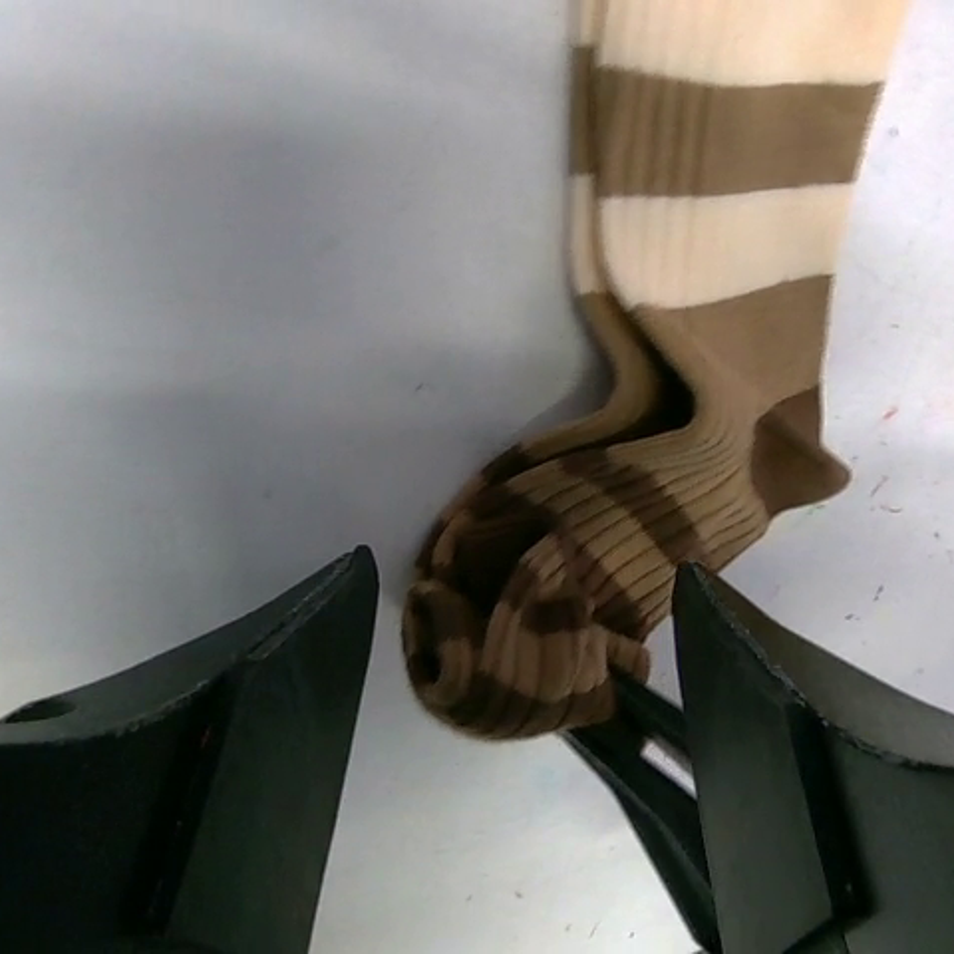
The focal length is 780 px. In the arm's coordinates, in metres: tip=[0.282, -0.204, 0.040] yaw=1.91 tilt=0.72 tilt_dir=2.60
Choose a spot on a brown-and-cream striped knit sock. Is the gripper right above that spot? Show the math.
Brown-and-cream striped knit sock: at (724, 108)
Spot straight below the gripper: (478, 533)
Gap right in the picture ≈ 0.064 m
Gap up in the picture ≈ 0.081 m
Picture right, in the arm's axes = (cos(yaw), sin(yaw)) = (cos(1.91), sin(1.91)) = (-0.333, 0.943)
Picture up, in the arm's axes = (-sin(yaw), cos(yaw)) = (-0.943, -0.333)
Move = gap right × picture right + gap up × picture up = 0.064 × (-0.333, 0.943) + 0.081 × (-0.943, -0.333) = (-0.098, 0.033) m
Target = tip + move = (0.282, -0.204) + (-0.098, 0.033) = (0.184, -0.171) m
Length of the move = √((-0.098)² + 0.033²) = 0.103 m
Lined up (within 0.02 m)? 0.103 ≥ 0.02, so no
